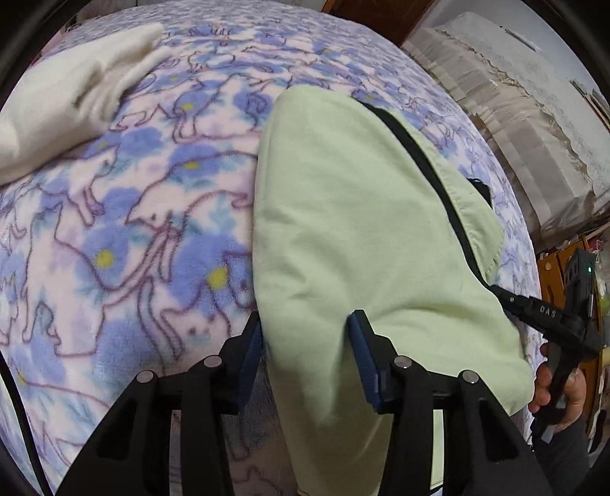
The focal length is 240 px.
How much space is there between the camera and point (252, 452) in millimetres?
103

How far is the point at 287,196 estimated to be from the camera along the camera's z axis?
11.6 cm

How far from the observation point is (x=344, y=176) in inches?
5.00

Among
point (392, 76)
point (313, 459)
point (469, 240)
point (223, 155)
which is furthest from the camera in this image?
point (392, 76)

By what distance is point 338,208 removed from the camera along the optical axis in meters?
0.121

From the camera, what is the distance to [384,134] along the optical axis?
14.7 centimetres

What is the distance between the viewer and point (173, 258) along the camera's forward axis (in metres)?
0.126

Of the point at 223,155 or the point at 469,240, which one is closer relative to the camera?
the point at 223,155

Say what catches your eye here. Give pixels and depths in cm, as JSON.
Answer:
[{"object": "blanket", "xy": [133, 229], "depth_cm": 12.1}, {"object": "green garment", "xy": [362, 229], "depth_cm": 12.4}]

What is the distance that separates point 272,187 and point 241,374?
0.090 metres

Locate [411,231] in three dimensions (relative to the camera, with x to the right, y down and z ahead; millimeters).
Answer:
(68, -18, 137)

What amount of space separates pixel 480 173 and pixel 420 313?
366 millimetres

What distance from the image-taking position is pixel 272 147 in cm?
12.7

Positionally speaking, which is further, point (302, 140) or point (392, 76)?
point (392, 76)

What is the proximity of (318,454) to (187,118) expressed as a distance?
10.07 inches

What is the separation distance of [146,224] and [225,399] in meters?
0.118

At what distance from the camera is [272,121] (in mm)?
135

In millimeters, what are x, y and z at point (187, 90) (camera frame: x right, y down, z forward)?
(-120, -175, 174)
